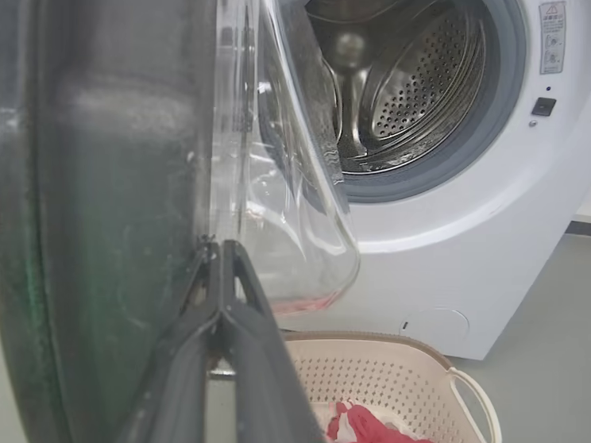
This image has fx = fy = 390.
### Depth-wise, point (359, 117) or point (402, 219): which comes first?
It's point (402, 219).

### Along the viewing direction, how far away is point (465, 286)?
Looks like 0.682 m.

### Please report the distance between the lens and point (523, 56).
Roughly 0.516 m.

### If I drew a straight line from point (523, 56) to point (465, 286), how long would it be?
Estimated: 0.348 m.

